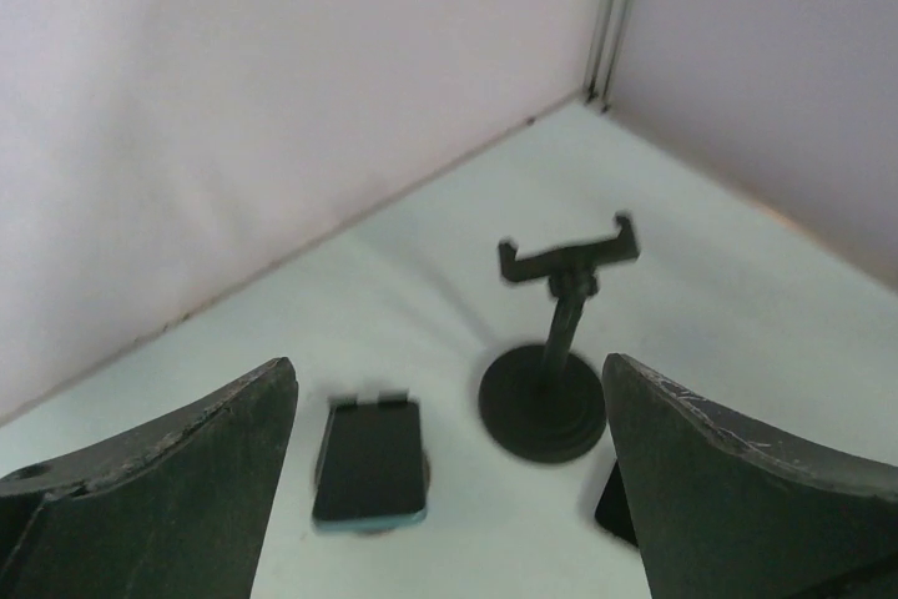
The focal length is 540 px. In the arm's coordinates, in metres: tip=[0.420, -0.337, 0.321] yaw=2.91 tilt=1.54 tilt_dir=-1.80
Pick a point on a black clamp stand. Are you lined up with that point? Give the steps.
Black clamp stand: pixel (543, 411)
Spot straight below the gripper: (456, 582)
Error right in the picture: about 0.074 m
Error up in the picture: about 0.127 m
Picture right, in the arm's axes = (cos(yaw), sin(yaw)) = (cos(2.91), sin(2.91)) = (-0.973, 0.230)
Picture up, in the arm's axes = (-sin(yaw), cos(yaw)) = (-0.230, -0.973)
Move = error right * picture right + error up * picture up = 0.074 * (-0.973, 0.230) + 0.127 * (-0.230, -0.973) = (-0.101, -0.107) m
New position = tip + move = (0.420, -0.337) + (-0.101, -0.107) = (0.319, -0.444) m
Distance to move = sqrt((-0.101)^2 + (-0.107)^2) = 0.147 m
Lined up (within 0.02 m)? 0.147 >= 0.02, so no
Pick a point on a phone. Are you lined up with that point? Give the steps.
Phone: pixel (369, 499)
Spot straight below the gripper: (456, 582)
Error right in the picture: about -0.053 m
Error up in the picture: about 0.031 m
Picture right, in the arm's axes = (cos(yaw), sin(yaw)) = (cos(2.91), sin(2.91)) = (-0.973, 0.230)
Picture up, in the arm's axes = (-sin(yaw), cos(yaw)) = (-0.230, -0.973)
Move = error right * picture right + error up * picture up = -0.053 * (-0.973, 0.230) + 0.031 * (-0.230, -0.973) = (0.044, -0.042) m
New position = tip + move = (0.420, -0.337) + (0.044, -0.042) = (0.464, -0.379) m
Distance to move = sqrt(0.044^2 + (-0.042)^2) = 0.061 m
Lined up (within 0.02 m)? 0.061 >= 0.02, so no
